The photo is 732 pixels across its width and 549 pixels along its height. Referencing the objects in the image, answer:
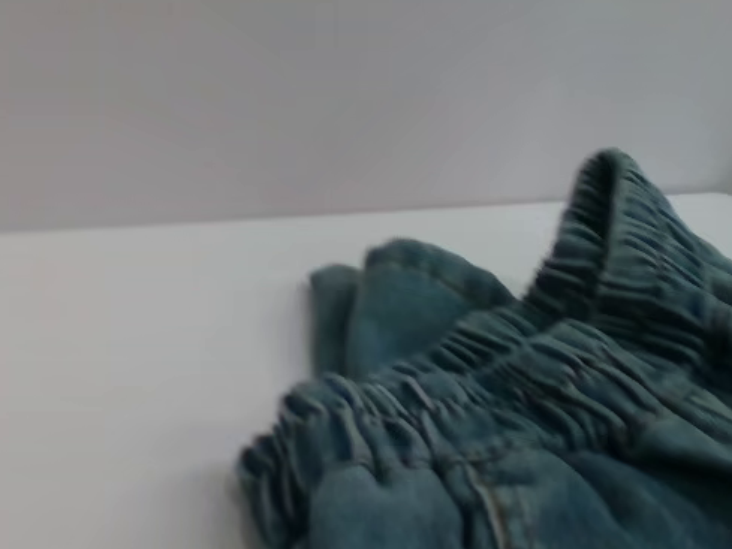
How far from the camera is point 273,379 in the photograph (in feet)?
1.006

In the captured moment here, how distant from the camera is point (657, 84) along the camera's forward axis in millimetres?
561

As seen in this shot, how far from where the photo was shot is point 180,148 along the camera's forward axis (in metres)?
0.370

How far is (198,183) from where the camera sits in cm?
38.4

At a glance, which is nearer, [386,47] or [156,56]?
[156,56]

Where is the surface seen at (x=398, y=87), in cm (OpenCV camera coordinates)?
(1.5, -8.8, 42.7)

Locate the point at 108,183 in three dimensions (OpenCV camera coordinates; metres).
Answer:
(-0.100, -0.036, 0.359)

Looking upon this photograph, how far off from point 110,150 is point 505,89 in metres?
0.215

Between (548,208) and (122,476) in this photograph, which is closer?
(122,476)

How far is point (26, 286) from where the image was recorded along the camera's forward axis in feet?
1.048

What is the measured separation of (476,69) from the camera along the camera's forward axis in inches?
17.85

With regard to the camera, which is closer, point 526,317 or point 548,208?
point 526,317

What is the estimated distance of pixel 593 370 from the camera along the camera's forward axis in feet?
0.897

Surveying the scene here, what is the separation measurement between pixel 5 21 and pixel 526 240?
0.914ft

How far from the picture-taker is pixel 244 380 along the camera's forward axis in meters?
0.301

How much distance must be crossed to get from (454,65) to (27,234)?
0.212 m

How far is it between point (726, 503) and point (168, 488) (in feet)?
0.488

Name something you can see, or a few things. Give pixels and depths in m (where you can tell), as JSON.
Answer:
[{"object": "waist", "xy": [512, 373], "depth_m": 0.272}, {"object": "shorts", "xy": [587, 507]}]
